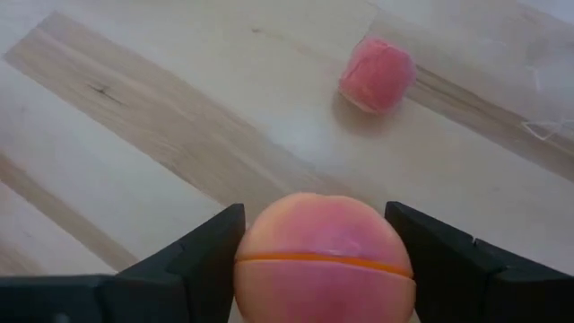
- closest between the spot at (77, 267) and the spot at (218, 291): the spot at (218, 291)
- the spot at (24, 198) camera distance: 12.5 centimetres
- depth of the spot at (462, 76): 14.4 centimetres
- the spot at (231, 110) distance from viewpoint: 13.8 centimetres
